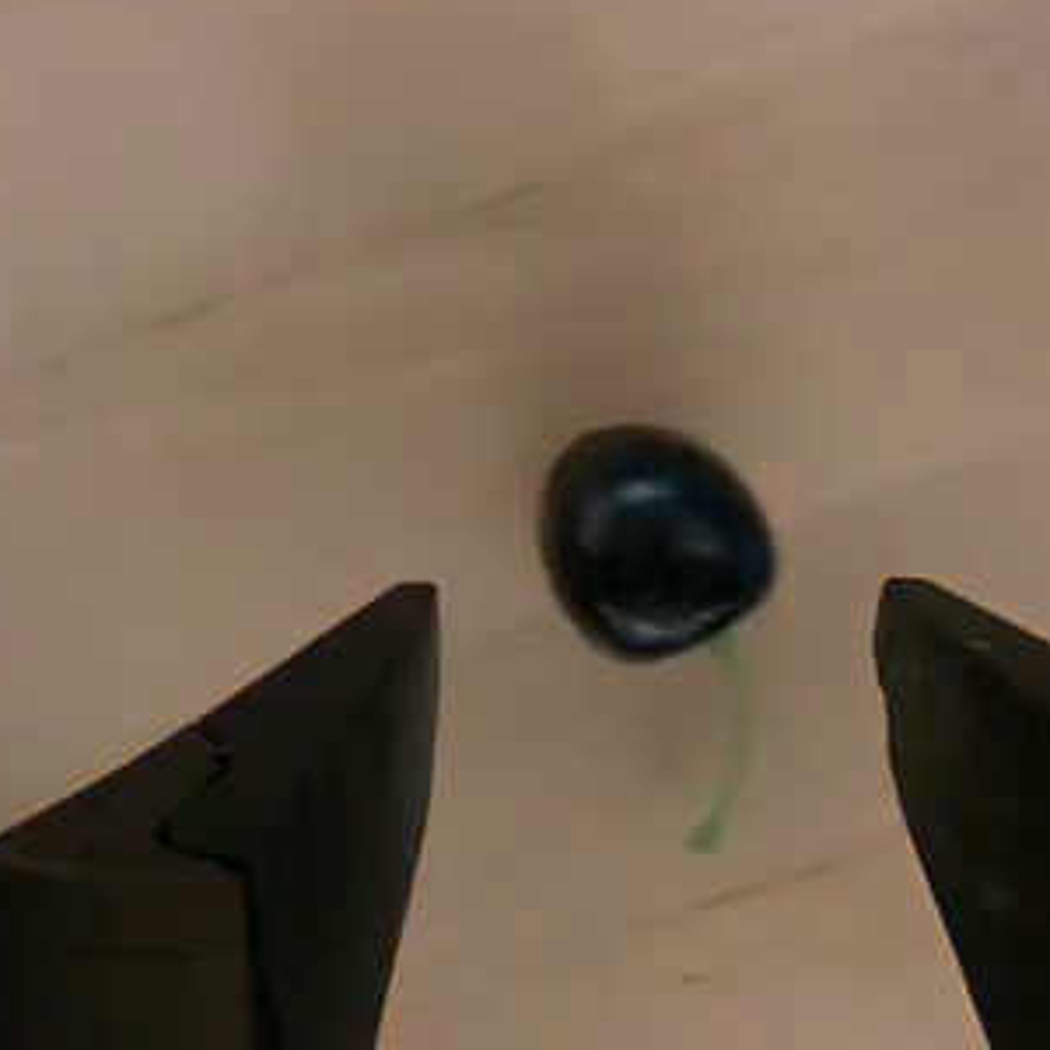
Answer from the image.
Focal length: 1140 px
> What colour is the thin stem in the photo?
The stem is green.
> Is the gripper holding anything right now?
No, the gripper's jaws are open and not holding anything.
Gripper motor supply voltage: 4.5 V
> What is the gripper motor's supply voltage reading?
4.5 V
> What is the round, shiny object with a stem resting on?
It is resting on a light brown surface that looks like wood.
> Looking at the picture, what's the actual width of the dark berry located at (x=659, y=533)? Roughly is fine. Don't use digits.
twenty-three millimetres
